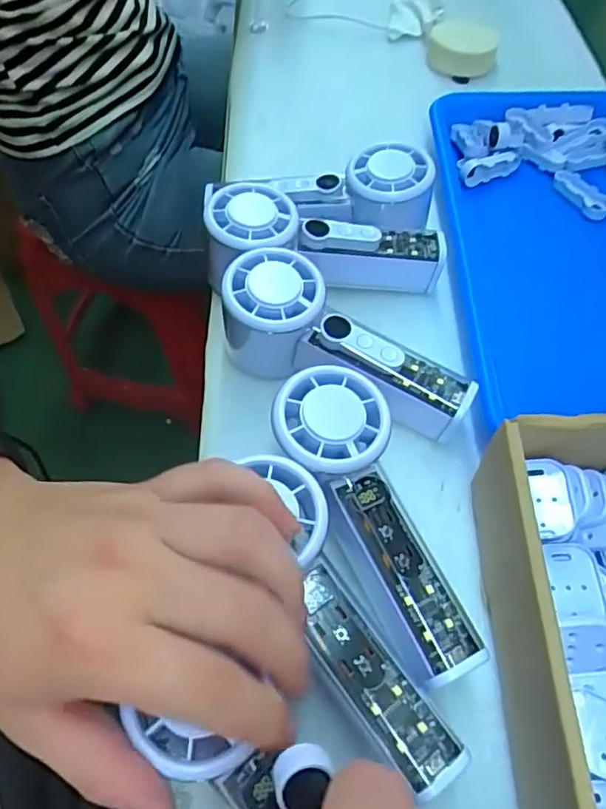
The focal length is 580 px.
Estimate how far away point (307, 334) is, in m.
0.30
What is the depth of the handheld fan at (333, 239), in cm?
37.6
